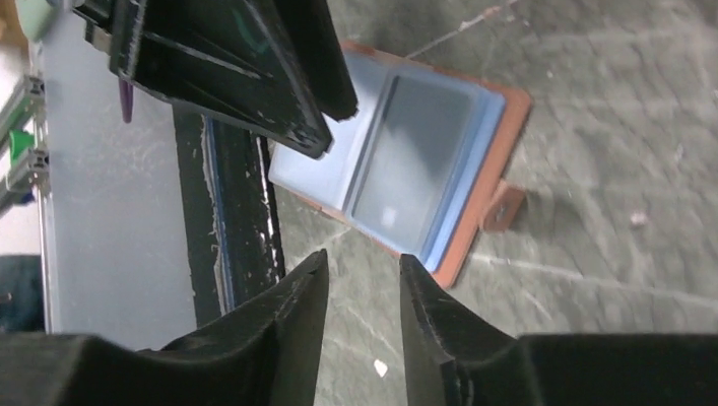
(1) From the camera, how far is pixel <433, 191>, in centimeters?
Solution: approximately 22.8 cm
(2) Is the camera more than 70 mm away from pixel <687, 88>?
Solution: yes
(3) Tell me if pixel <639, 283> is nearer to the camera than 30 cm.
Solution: yes
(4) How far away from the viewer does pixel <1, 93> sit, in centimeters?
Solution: approximately 227.0 cm
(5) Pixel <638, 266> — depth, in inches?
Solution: approximately 6.8 in
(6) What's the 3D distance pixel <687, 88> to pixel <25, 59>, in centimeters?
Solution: approximately 297.1 cm
